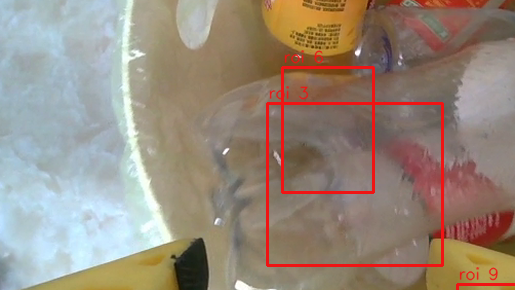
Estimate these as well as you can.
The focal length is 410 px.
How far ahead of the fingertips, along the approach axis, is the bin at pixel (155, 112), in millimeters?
64mm
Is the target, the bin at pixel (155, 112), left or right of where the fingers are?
left
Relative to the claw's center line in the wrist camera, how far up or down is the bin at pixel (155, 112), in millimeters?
up: 6mm
